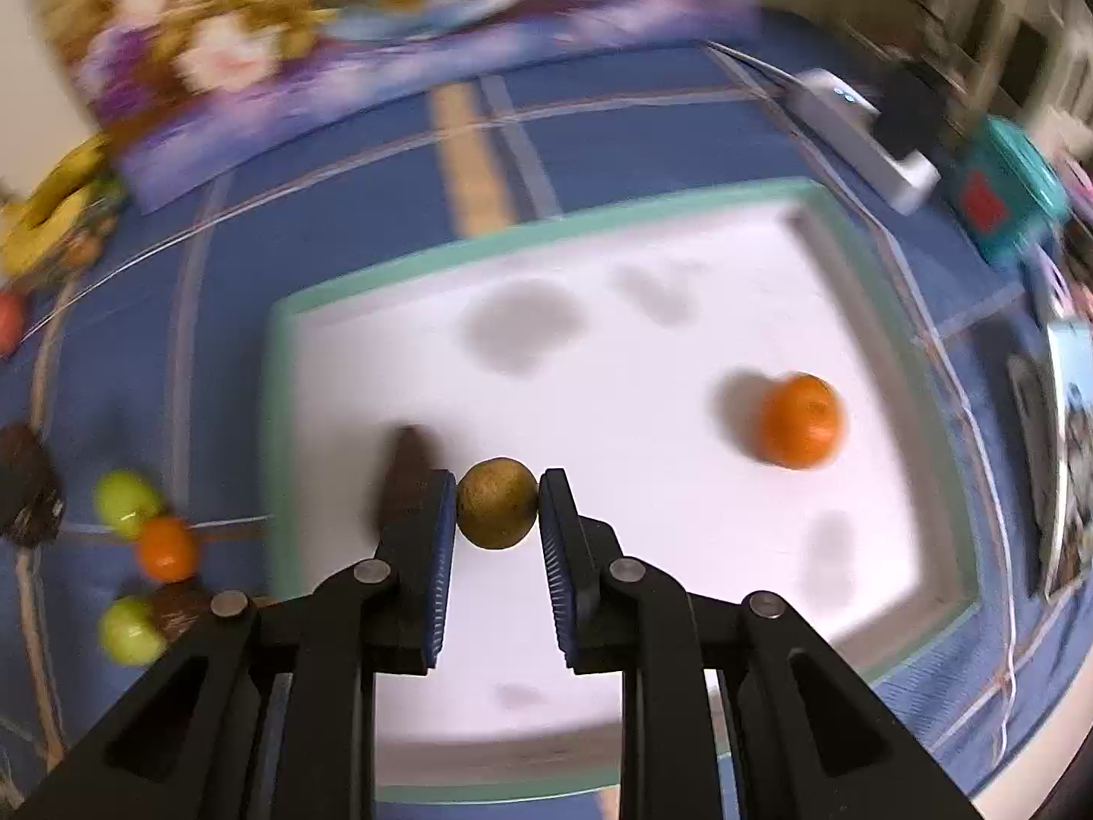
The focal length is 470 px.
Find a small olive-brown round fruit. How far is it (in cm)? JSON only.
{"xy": [495, 498], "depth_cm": 11.7}
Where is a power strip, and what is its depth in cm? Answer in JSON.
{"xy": [825, 103], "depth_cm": 22.4}
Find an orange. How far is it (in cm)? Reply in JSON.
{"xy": [799, 416], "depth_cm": 14.6}
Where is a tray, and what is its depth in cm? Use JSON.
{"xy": [614, 346], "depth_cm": 20.4}
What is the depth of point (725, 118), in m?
0.259
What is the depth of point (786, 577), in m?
0.149
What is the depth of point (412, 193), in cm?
26.3
